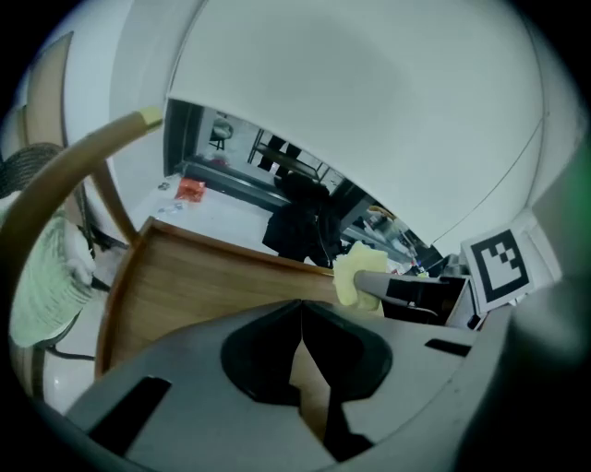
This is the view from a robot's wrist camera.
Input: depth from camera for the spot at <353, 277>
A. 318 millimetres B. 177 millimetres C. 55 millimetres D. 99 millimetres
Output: B. 177 millimetres
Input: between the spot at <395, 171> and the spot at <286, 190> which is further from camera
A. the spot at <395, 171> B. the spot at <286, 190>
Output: B. the spot at <286, 190>
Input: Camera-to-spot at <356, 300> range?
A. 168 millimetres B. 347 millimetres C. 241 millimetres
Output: A. 168 millimetres
